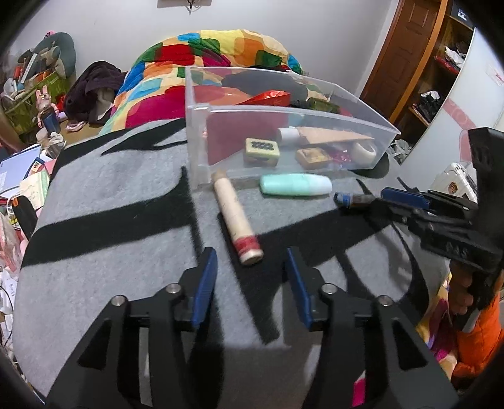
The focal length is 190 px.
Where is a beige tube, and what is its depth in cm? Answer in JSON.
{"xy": [244, 239], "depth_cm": 12.6}
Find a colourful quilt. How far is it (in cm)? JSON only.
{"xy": [151, 92], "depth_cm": 41.8}
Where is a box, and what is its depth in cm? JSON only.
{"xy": [219, 130], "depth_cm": 12.5}
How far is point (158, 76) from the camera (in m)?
0.48
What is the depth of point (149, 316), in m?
0.06
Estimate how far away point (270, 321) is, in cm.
10.4
